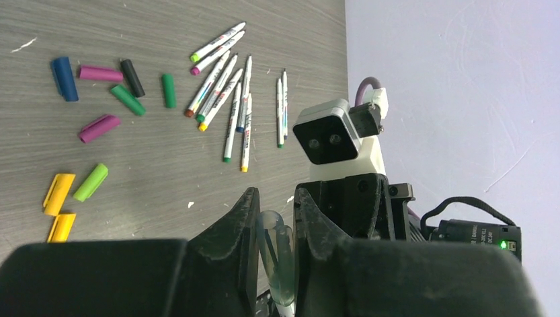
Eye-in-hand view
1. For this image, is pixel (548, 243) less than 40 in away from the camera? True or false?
true
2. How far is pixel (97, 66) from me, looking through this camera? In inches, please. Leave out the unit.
12.0
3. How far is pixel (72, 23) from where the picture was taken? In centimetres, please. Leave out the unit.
28.6
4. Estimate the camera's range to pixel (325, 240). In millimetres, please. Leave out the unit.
81
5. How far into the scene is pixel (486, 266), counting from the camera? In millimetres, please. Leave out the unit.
32
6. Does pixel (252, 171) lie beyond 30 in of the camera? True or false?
false
